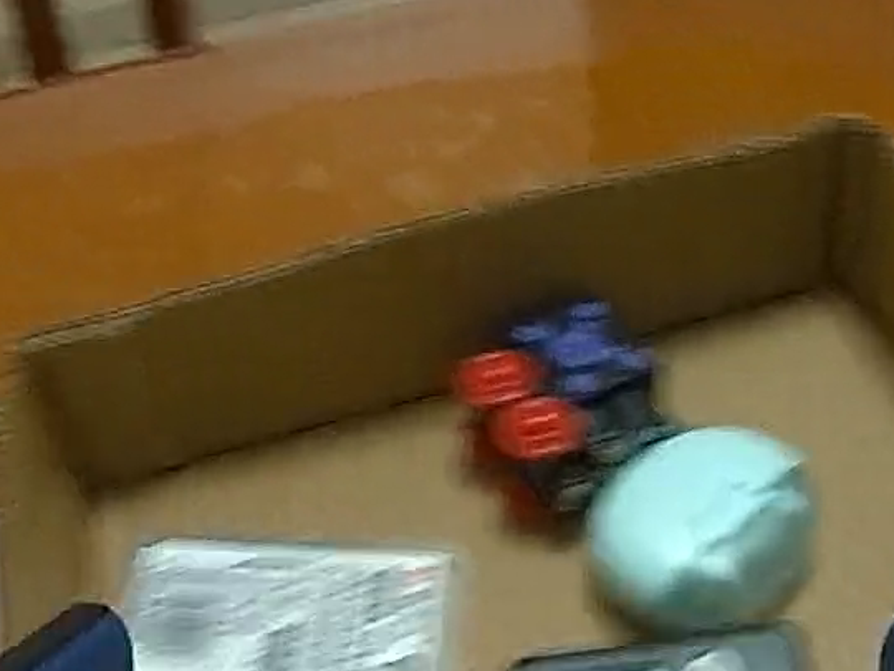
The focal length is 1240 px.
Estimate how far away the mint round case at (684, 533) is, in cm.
31.1
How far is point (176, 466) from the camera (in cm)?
35.1
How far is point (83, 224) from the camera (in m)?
0.464
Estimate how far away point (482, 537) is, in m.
0.329
